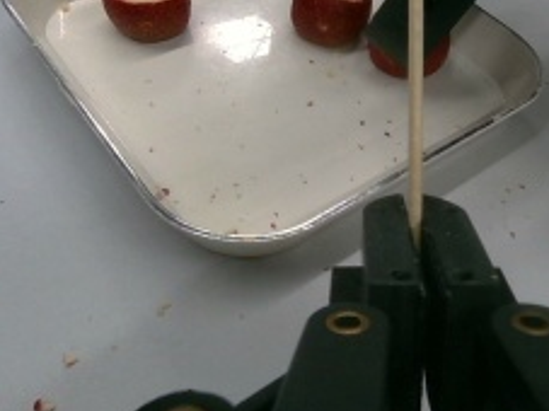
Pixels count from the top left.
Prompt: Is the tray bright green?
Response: No, it's white with a silvery rim.

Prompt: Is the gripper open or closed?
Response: Closed, around a thin stick.

Prompt: Need depth of the surface at (458,402) from the camera. (Unit: millimeters)
Response: 72mm

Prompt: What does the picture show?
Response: A black gripper holds a thin wooden stick near a shallow white tray with round red items and scattered crumbs, on a pale surface.

Prompt: Would you say the tray at (243,139) sits under 80mm away from the camera?
Response: no

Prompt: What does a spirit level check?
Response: Whether a surface is level or plumb.

